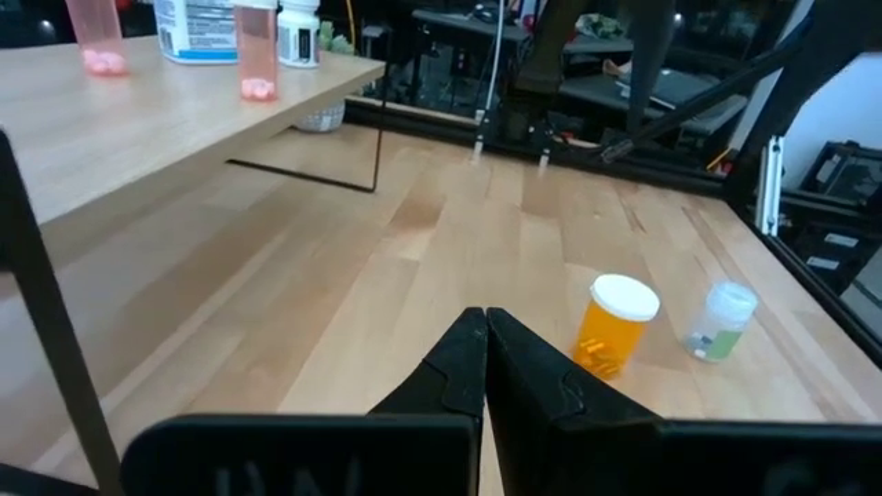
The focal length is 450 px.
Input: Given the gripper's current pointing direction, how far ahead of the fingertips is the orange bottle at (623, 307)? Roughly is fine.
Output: 18 centimetres
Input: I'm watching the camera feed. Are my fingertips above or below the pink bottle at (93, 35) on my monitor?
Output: Below
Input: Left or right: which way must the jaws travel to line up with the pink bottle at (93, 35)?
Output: Left
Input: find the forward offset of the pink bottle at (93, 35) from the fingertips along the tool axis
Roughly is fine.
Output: 22 centimetres
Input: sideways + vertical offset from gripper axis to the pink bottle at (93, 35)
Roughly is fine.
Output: Left 24 centimetres; up 9 centimetres
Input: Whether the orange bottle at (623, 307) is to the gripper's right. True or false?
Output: True
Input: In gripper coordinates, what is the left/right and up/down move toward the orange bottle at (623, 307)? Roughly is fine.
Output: Right 11 centimetres; down 9 centimetres
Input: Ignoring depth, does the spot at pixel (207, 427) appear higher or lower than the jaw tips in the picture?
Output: Lower
